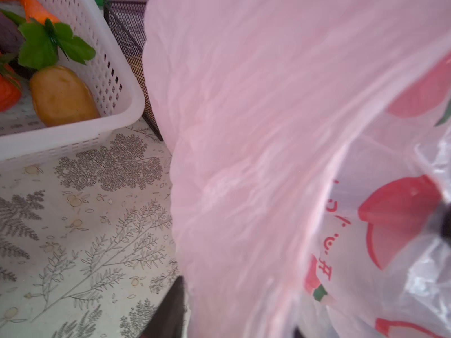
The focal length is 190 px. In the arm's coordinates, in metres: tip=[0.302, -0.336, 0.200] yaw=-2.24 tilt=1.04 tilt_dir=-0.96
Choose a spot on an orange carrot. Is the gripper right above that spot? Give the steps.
Orange carrot: pixel (35, 11)
Spot straight below the gripper: (153, 289)
Error right in the picture ≈ -0.203 m
Error up in the picture ≈ 0.288 m
Picture right, in the arm's axes = (cos(yaw), sin(yaw)) = (cos(-2.24), sin(-2.24)) = (-0.620, -0.784)
Picture up, in the arm's axes = (-sin(yaw), cos(yaw)) = (0.784, -0.620)
Move = error right × picture right + error up × picture up = -0.203 × (-0.620, -0.784) + 0.288 × (0.784, -0.620) = (0.352, -0.019) m
Goal = tip + move = (0.302, -0.336) + (0.352, -0.019) = (0.654, -0.355) m
Distance to move = √(0.352² + (-0.019)²) = 0.353 m
Lined up (within 0.02 m)? 0.353 ≥ 0.02, so no
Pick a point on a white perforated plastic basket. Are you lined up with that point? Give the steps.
White perforated plastic basket: pixel (8, 141)
Spot straight below the gripper: (153, 289)
Error right in the picture ≈ -0.140 m
Error up in the picture ≈ 0.092 m
Picture right, in the arm's axes = (cos(yaw), sin(yaw)) = (cos(-2.24), sin(-2.24)) = (-0.620, -0.784)
Picture up, in the arm's axes = (-sin(yaw), cos(yaw)) = (0.784, -0.620)
Move = error right × picture right + error up × picture up = -0.140 × (-0.620, -0.784) + 0.092 × (0.784, -0.620) = (0.159, 0.053) m
Goal = tip + move = (0.302, -0.336) + (0.159, 0.053) = (0.461, -0.283) m
Distance to move = √(0.159² + 0.053²) = 0.168 m
Lined up (within 0.02 m)? 0.168 ≥ 0.02, so no
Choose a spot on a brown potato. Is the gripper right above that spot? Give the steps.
Brown potato: pixel (63, 102)
Spot straight below the gripper: (153, 289)
Error right in the picture ≈ -0.140 m
Error up in the picture ≈ 0.176 m
Picture right, in the arm's axes = (cos(yaw), sin(yaw)) = (cos(-2.24), sin(-2.24)) = (-0.620, -0.784)
Picture up, in the arm's axes = (-sin(yaw), cos(yaw)) = (0.784, -0.620)
Move = error right × picture right + error up × picture up = -0.140 × (-0.620, -0.784) + 0.176 × (0.784, -0.620) = (0.225, 0.001) m
Goal = tip + move = (0.302, -0.336) + (0.225, 0.001) = (0.527, -0.335) m
Distance to move = √(0.225² + 0.001²) = 0.225 m
Lined up (within 0.02 m)? 0.225 ≥ 0.02, so no
